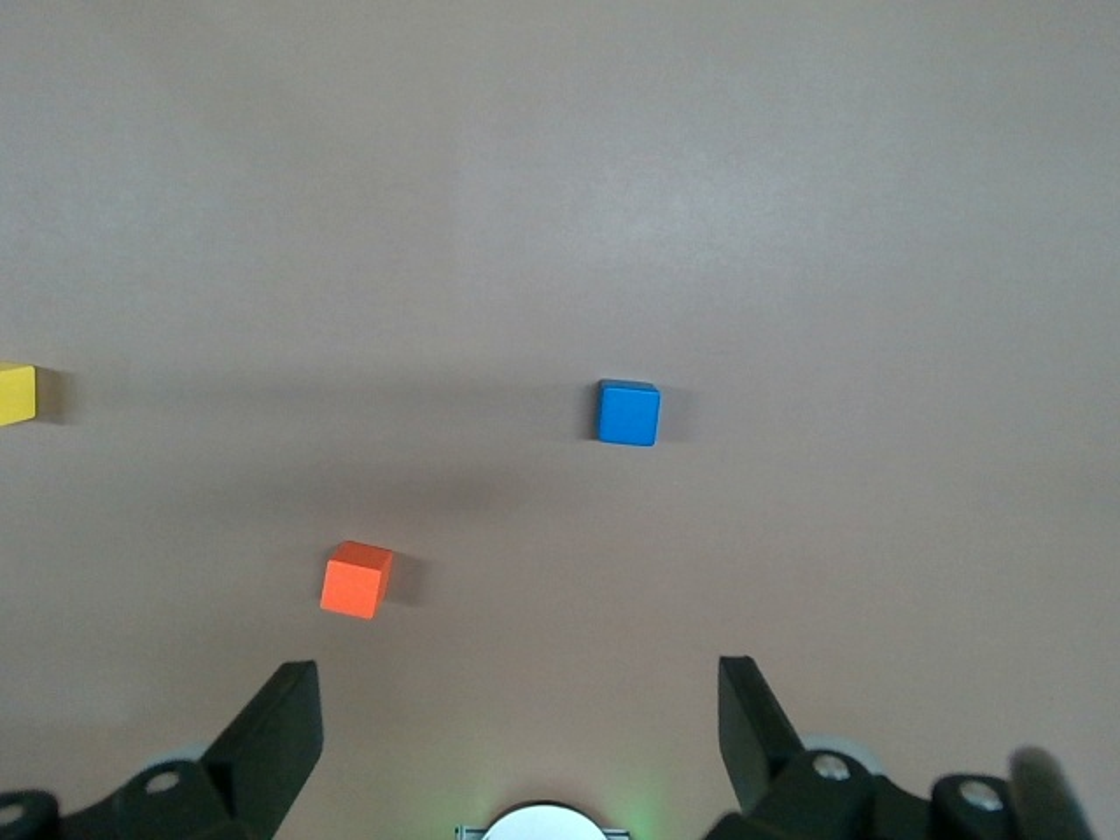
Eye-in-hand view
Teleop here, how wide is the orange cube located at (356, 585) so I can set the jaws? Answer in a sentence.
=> It measures about 0.056 metres.
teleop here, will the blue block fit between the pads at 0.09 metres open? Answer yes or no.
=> Yes
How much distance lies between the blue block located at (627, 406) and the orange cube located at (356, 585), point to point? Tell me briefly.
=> Somewhere around 0.296 metres.
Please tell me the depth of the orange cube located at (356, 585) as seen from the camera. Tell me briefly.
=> 0.620 metres, roughly.
